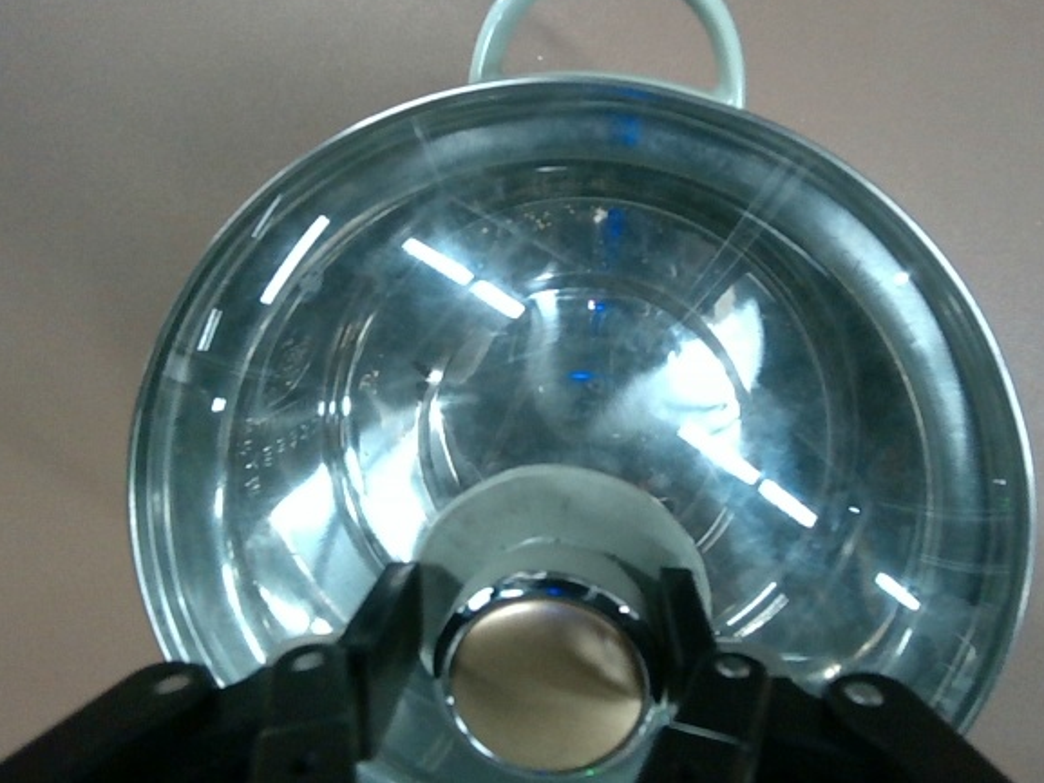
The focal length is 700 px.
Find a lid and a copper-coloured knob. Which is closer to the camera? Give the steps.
Lid: pixel (594, 353), depth ≈ 24.4 cm
Copper-coloured knob: pixel (538, 688), depth ≈ 13.5 cm
Depths: 13.5 < 24.4
Closer: copper-coloured knob
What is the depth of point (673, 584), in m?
0.15
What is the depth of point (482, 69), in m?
0.18
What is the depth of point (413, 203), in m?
0.19
